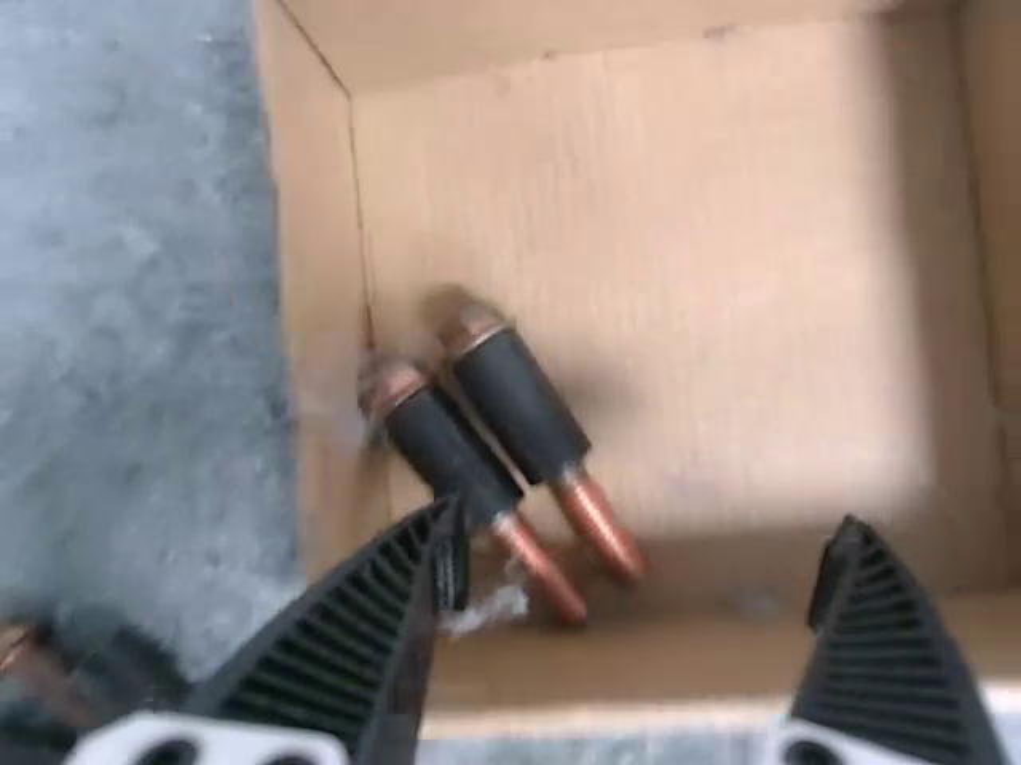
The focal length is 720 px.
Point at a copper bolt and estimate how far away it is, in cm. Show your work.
Pixel: (512, 529)
Opposite edges: (501, 516), (584, 622)
Span in pixels = √((584 - 501)² + (622 - 516)²) = 135 px
Real span ≈ 3.2 cm
Distance = focal length × real span / span in pixels = 720 × 3.2 / 135 = 17.1 cm
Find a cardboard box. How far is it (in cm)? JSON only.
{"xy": [739, 211], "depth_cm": 17.3}
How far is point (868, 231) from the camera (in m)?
0.17
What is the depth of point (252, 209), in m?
0.18
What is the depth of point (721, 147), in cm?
17.3
